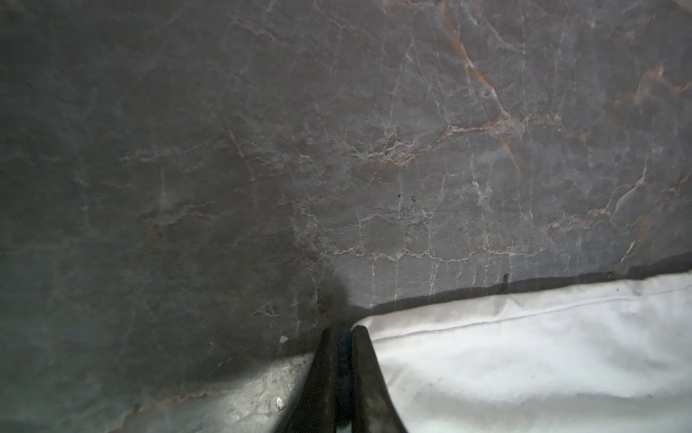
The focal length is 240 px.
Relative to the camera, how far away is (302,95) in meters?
0.086

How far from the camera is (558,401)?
0.429 feet

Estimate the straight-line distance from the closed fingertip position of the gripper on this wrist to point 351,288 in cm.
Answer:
2.2

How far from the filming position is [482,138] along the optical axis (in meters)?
0.112

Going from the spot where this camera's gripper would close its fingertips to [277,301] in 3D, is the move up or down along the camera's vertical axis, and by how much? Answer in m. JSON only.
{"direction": "up", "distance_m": 0.020}

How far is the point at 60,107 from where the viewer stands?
6.6 centimetres

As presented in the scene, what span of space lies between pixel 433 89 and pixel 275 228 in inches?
3.29

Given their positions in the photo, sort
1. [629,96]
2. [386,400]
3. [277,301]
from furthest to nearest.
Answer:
[629,96] > [277,301] > [386,400]

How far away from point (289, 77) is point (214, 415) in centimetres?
11.3

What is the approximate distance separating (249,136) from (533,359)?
169 mm

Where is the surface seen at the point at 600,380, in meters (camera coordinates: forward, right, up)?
(0.141, 0.149, -0.093)

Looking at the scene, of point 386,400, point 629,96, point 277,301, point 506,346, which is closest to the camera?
point 386,400

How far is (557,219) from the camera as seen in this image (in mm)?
132

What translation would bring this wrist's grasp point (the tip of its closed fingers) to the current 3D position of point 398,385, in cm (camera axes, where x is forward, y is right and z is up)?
(0.9, 2.3, -2.0)

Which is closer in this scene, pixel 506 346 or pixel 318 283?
pixel 318 283

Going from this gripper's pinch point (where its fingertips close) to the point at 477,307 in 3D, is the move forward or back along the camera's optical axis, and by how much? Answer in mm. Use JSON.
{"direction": "forward", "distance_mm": 20}

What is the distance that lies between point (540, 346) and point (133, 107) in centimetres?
20.0

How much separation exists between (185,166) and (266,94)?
3.4 centimetres

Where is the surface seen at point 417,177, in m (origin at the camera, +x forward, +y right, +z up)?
(0.103, 0.031, 0.013)

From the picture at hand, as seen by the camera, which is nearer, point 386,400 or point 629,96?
point 386,400

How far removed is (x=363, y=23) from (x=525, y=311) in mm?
148

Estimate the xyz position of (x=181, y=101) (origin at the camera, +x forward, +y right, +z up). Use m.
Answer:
(0.075, -0.051, 0.032)

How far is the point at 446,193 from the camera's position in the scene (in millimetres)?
108

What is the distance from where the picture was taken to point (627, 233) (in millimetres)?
154

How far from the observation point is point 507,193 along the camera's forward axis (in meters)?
0.119

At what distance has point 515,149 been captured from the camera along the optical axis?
0.390 ft
